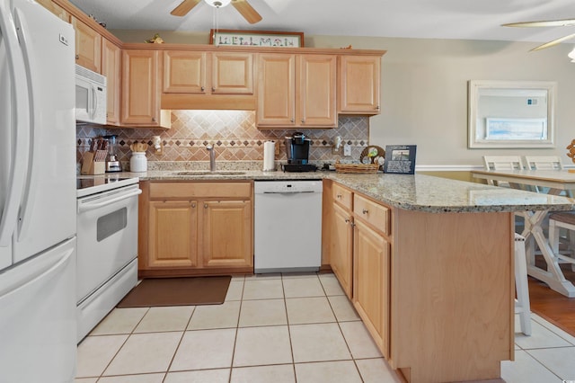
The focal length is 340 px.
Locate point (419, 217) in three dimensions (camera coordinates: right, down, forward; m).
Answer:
(0.57, 0.11, 1.47)

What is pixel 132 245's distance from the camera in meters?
2.65

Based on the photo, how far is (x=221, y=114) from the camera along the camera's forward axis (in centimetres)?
349

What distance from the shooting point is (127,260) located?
254cm

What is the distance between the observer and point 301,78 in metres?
3.23

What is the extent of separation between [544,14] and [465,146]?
1389 mm

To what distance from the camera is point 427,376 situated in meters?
1.50

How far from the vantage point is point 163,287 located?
2.69m

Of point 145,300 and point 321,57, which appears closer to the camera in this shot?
point 145,300

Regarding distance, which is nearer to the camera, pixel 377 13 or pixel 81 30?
pixel 81 30

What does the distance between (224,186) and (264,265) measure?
2.52 ft

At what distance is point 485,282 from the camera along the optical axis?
58.9 inches

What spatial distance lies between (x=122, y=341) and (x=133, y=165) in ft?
6.13

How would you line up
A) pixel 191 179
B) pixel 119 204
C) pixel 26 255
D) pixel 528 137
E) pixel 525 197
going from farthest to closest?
1. pixel 528 137
2. pixel 191 179
3. pixel 119 204
4. pixel 525 197
5. pixel 26 255

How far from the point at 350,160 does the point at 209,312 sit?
218cm

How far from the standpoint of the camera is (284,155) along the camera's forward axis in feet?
11.8

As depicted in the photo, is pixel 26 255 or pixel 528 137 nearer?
pixel 26 255

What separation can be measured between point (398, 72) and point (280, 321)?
2955mm

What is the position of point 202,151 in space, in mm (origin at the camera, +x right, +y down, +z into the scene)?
(-885, -417, 3512)

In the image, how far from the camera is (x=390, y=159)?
302 centimetres

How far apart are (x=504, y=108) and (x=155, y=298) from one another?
13.6 feet

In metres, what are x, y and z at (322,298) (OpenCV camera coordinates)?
(0.25, 0.78, 2.48)

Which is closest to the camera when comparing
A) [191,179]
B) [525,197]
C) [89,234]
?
[525,197]
